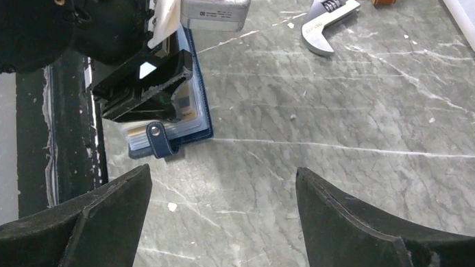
From the wrist camera's view, on which side of the gripper, right or left, could another object sit while sharing the wrench at (333,6)'s side?
Options: left | right
right

Taking x to grow rightward, would the offset dx = x_centre - x_object for the wrench at (333,6) be negative or positive?
Options: negative | positive
negative

